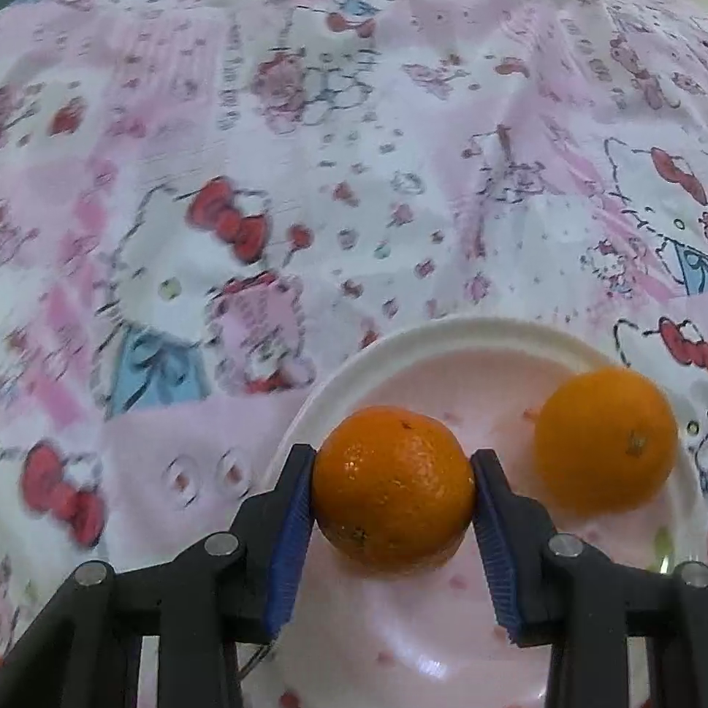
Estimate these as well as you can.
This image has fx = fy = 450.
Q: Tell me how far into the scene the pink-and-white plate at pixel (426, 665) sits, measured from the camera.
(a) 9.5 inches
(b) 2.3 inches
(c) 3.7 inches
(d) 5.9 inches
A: (d) 5.9 inches
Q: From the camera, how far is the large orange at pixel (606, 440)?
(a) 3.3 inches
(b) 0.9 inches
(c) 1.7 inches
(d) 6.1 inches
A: (d) 6.1 inches
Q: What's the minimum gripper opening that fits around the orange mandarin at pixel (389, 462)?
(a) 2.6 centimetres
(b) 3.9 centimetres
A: (b) 3.9 centimetres
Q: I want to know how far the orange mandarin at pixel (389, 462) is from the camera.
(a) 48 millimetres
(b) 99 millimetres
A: (b) 99 millimetres
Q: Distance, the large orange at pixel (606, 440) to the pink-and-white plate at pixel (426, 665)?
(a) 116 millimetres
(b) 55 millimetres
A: (a) 116 millimetres
